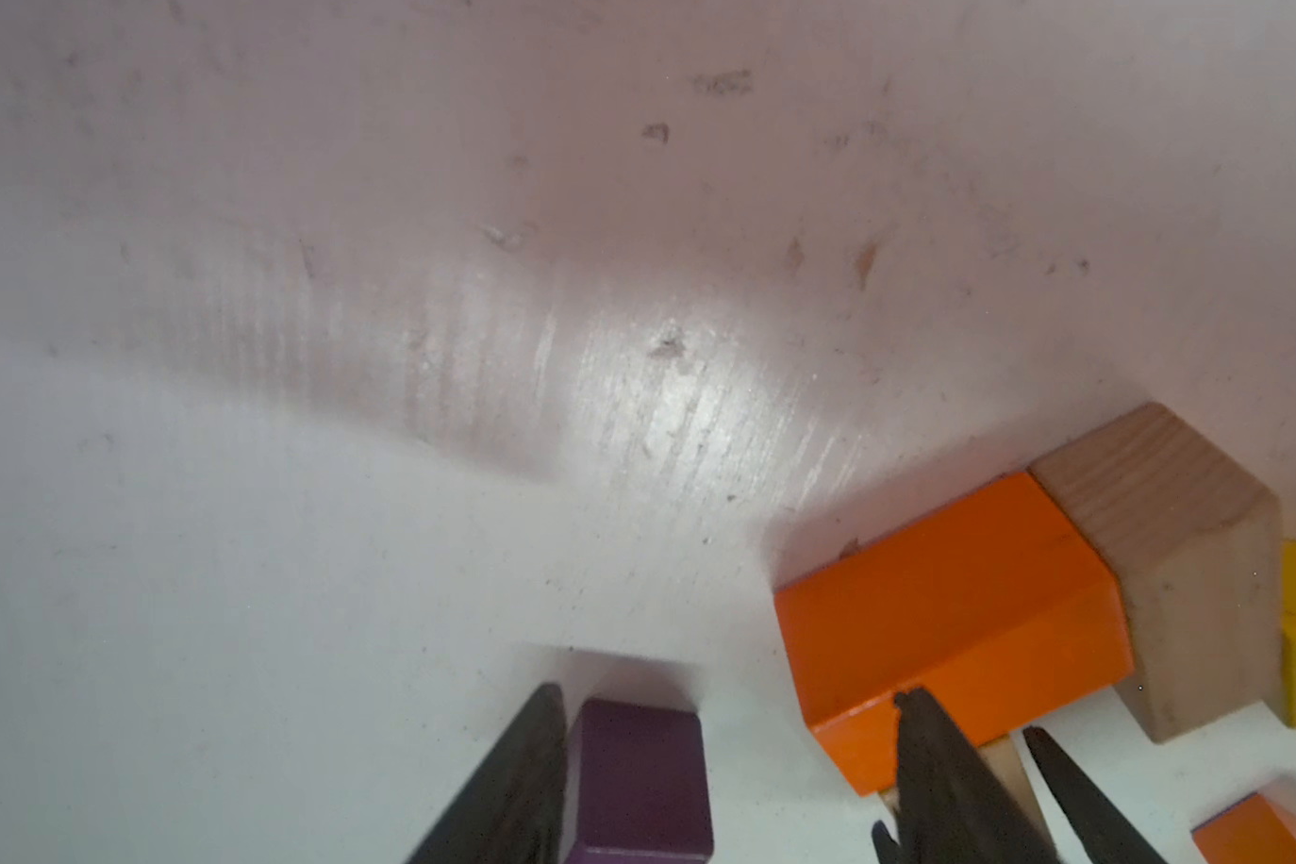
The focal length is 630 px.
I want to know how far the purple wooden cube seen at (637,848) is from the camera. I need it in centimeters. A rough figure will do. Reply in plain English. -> The purple wooden cube seen at (637,848) lies at roughly 13 centimeters from the camera.
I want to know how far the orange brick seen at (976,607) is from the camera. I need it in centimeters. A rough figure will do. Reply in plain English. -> The orange brick seen at (976,607) lies at roughly 11 centimeters from the camera.
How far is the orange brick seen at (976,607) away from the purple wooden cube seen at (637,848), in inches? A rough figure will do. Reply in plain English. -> Measured point to point, the orange brick seen at (976,607) and the purple wooden cube seen at (637,848) are 3 inches apart.
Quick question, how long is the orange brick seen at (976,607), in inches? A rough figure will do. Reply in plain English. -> The overall length of the orange brick seen at (976,607) works out to 2 inches.
